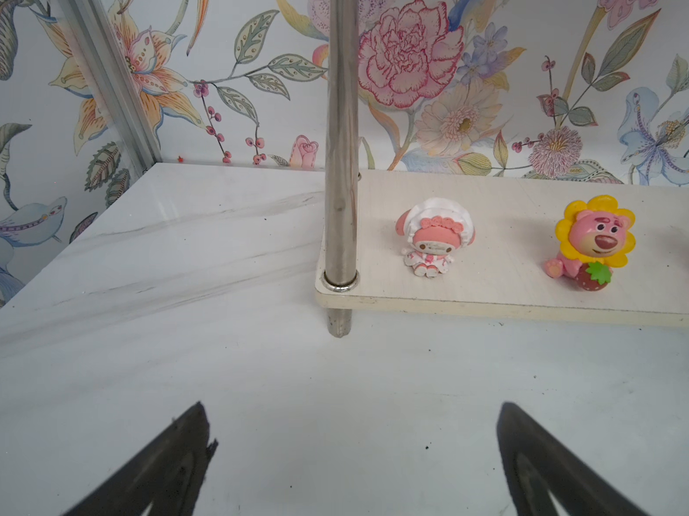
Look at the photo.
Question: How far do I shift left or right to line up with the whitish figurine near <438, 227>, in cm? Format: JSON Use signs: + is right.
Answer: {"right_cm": 6.1}

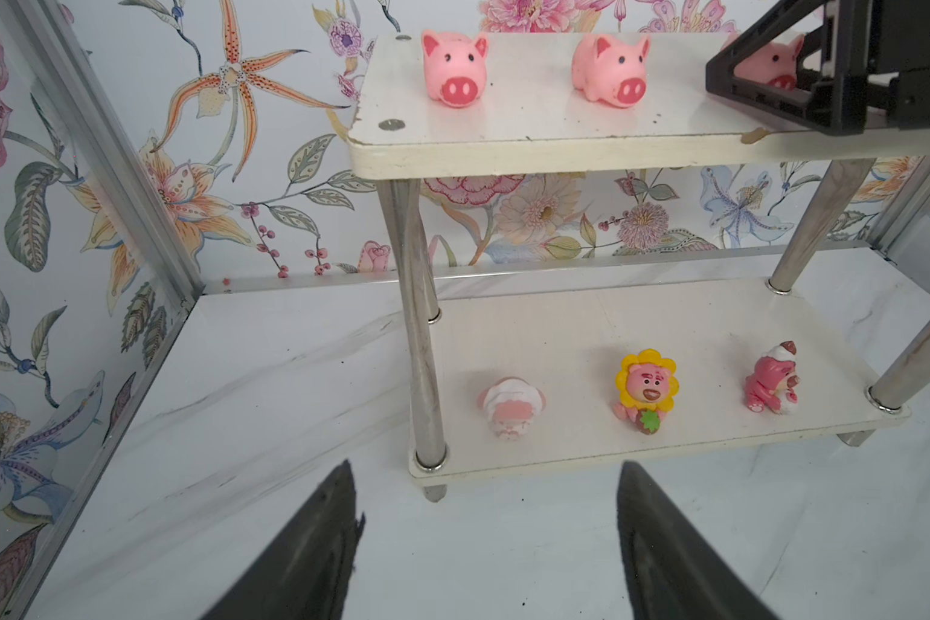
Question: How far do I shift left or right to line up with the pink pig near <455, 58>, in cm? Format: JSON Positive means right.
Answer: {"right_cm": -1.5}

